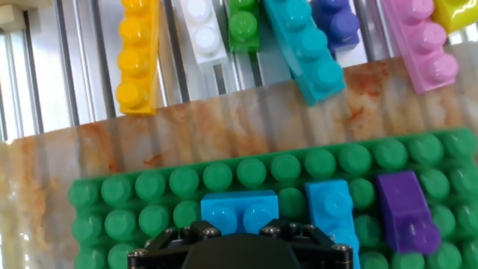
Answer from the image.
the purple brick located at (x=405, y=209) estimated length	6.2 centimetres.
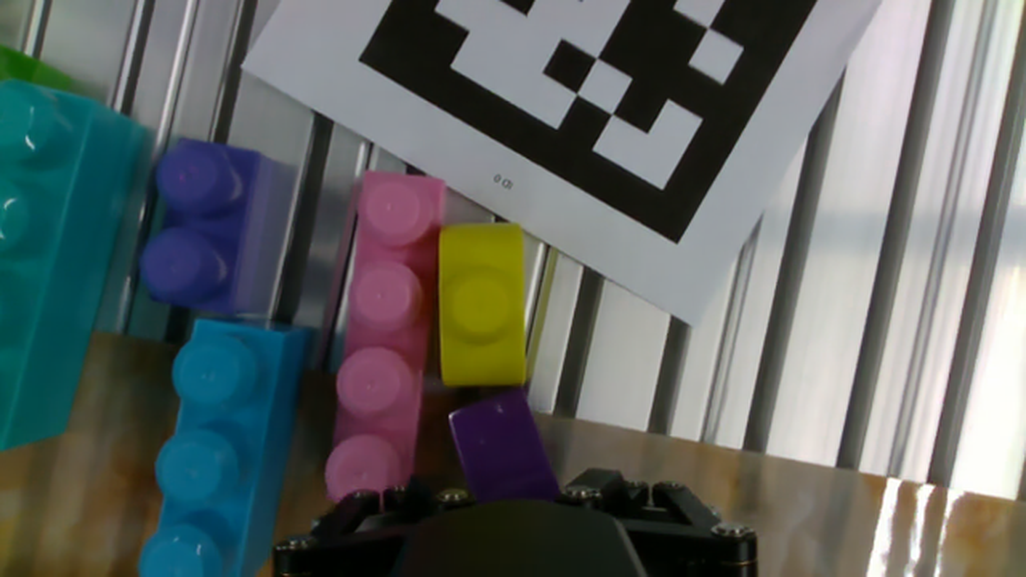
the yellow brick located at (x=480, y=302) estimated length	6.0 centimetres.
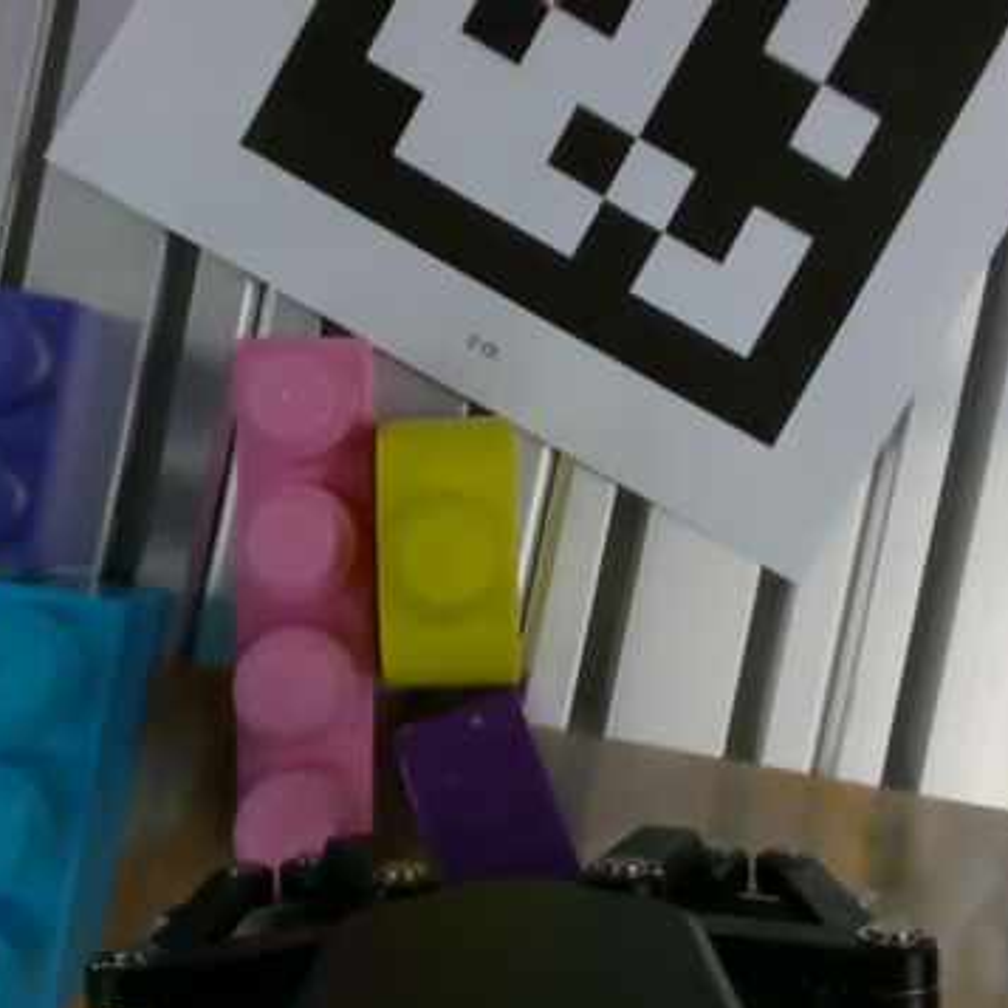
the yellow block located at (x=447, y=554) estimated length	5.9 centimetres.
